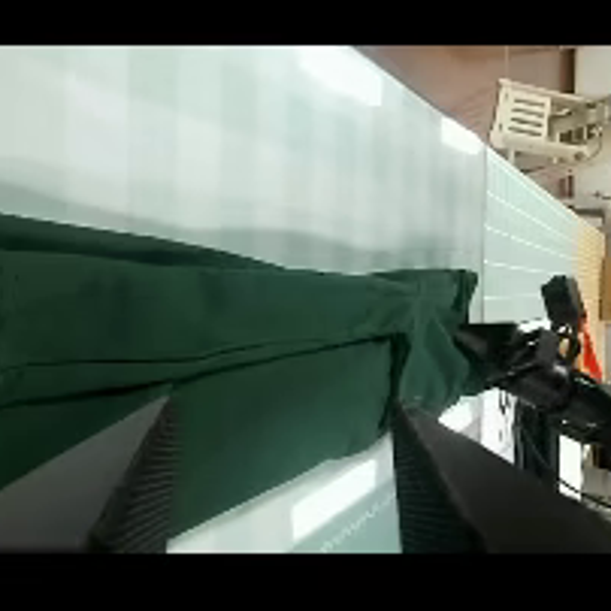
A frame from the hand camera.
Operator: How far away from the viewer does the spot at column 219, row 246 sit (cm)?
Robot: 41.2 cm
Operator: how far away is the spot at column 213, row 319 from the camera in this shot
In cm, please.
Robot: 37.6 cm
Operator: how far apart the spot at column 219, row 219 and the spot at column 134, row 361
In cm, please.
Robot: 12.0 cm
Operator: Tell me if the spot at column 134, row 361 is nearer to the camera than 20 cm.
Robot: No
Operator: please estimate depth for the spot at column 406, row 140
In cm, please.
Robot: 69.1 cm
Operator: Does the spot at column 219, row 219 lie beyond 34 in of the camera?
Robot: No
